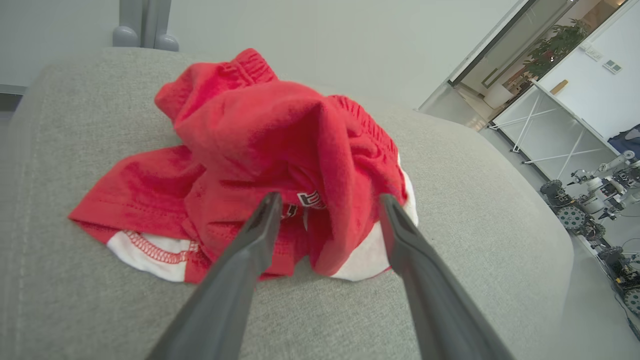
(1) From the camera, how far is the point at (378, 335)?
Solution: Close to 17 cm.
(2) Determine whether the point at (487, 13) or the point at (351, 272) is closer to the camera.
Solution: The point at (351, 272), it seems.
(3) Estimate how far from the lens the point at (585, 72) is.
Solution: 260 cm.
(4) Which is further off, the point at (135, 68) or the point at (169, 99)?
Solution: The point at (135, 68) is the more distant one.
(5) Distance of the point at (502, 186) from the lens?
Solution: I'd estimate 53 cm.
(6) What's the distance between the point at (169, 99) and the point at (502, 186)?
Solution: Around 63 cm.
